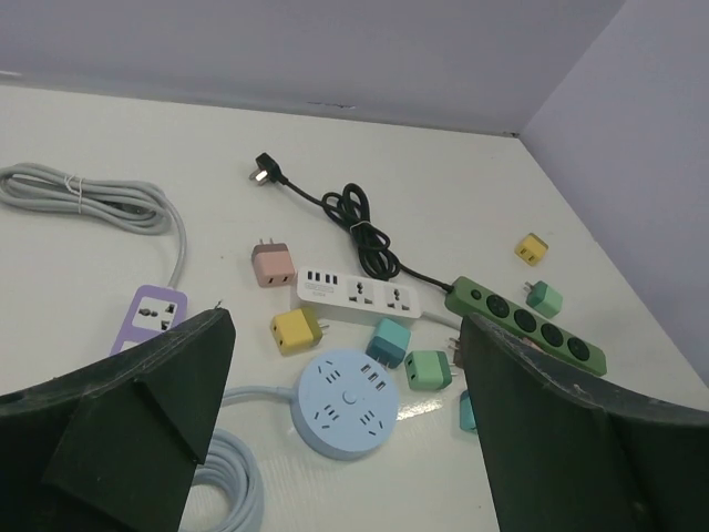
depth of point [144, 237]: 0.491 meters.
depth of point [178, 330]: 0.118 meters.
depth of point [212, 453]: 0.354 meters.
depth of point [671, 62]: 0.762 meters.
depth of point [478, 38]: 0.780 meters.
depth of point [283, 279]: 0.511 meters.
